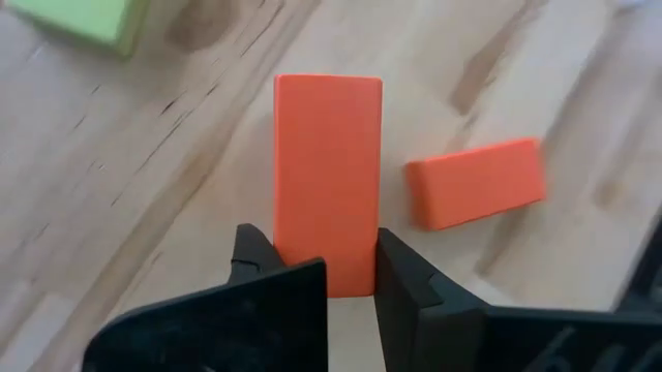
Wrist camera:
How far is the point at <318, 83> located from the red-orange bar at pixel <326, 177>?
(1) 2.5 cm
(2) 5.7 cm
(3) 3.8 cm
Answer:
1
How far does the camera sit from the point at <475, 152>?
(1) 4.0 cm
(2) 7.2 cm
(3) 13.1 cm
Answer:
3
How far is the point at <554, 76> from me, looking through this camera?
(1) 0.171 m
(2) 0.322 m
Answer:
1
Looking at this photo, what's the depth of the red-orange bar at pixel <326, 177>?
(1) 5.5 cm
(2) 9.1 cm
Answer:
2
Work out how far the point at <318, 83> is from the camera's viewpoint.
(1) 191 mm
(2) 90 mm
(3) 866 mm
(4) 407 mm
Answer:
2
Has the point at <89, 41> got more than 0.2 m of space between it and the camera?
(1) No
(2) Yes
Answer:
1
